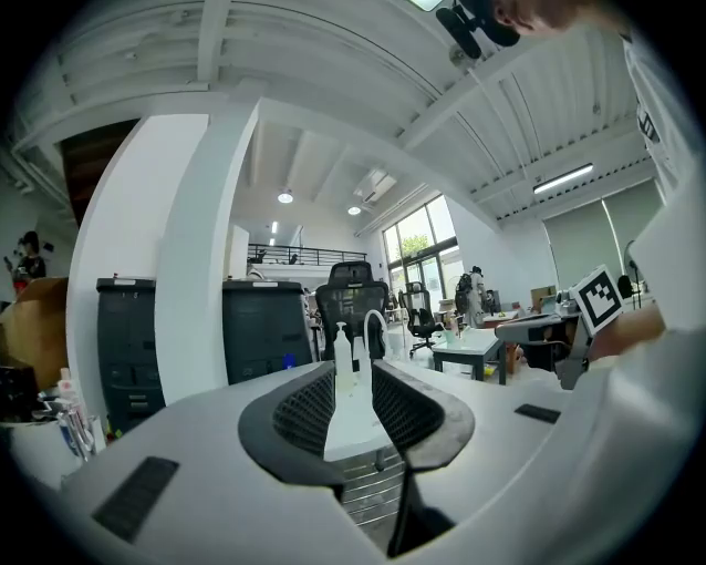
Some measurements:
the spot at [312, 183] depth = 5.67 m
the spot at [355, 218] camera distance = 7.50 m
direct distance the spot at [288, 305]–the spot at [355, 218] = 7.26 m
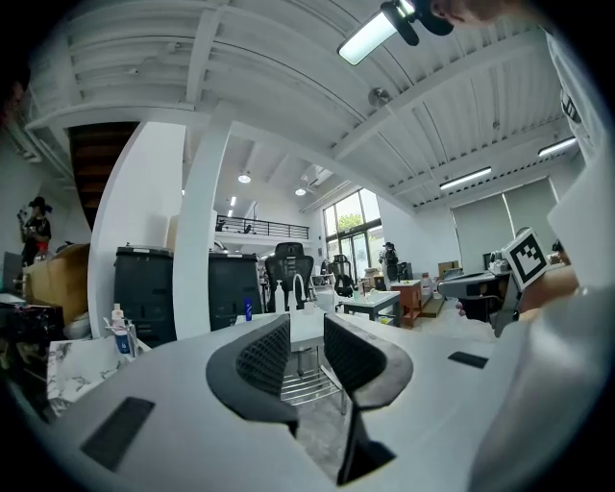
the spot at [310, 168] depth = 5.96 m
the spot at [356, 228] camera distance = 6.03 m
direct distance the spot at [356, 228]–the spot at [414, 129] = 4.68 m
